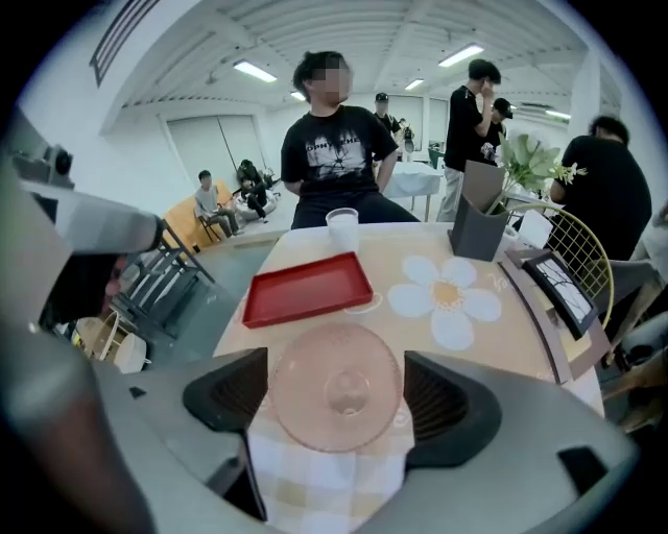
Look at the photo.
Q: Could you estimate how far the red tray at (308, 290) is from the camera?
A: ~25.1 centimeters
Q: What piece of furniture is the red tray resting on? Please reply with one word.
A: Table
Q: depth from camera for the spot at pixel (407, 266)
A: ~25.6 centimeters
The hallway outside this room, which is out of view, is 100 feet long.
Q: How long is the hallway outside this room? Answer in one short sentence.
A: The hallway outside this room is 100 feet long.
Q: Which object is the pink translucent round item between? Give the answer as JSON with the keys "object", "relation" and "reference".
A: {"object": "pink translucent round item", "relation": "between", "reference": "black gripper jaws"}
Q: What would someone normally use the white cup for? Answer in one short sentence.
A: It is normally used for holding a drink.
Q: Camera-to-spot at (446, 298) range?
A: ~19.9 centimeters
